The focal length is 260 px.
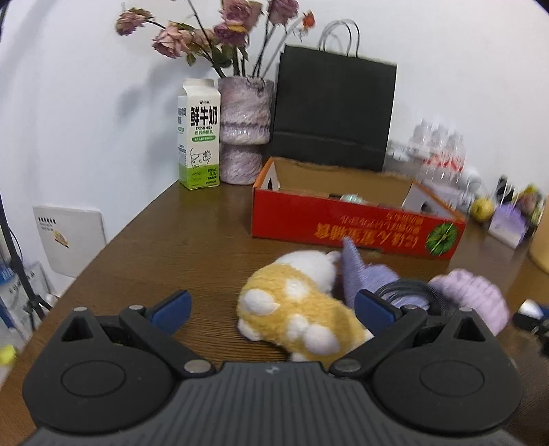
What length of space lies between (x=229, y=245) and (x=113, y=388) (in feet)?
0.96

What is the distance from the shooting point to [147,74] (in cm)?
54.3

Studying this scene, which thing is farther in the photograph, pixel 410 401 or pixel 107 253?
pixel 107 253

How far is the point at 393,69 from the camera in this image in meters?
0.43

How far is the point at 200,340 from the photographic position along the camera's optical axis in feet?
0.63

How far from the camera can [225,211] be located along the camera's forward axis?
43.0 centimetres

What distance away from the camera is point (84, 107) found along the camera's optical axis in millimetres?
570

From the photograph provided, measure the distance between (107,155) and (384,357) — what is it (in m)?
0.84

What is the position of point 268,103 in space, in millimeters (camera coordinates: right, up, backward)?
(-10, 266, -498)

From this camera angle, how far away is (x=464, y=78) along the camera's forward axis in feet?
1.64

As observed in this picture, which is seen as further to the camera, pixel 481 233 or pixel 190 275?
pixel 481 233

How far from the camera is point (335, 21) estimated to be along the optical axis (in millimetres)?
477

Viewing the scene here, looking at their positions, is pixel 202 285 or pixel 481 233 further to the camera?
pixel 481 233

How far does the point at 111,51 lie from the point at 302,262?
79.1 cm

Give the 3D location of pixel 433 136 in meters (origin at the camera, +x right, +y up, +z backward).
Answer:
(0.454, 0.261, -0.585)

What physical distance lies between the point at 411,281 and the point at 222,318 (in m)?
0.21

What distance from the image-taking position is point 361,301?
12.6cm

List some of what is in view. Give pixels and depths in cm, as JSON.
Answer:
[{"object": "desk", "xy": [191, 247], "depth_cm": 32.0}, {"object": "yellow plush toy", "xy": [299, 308], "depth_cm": 16.8}]
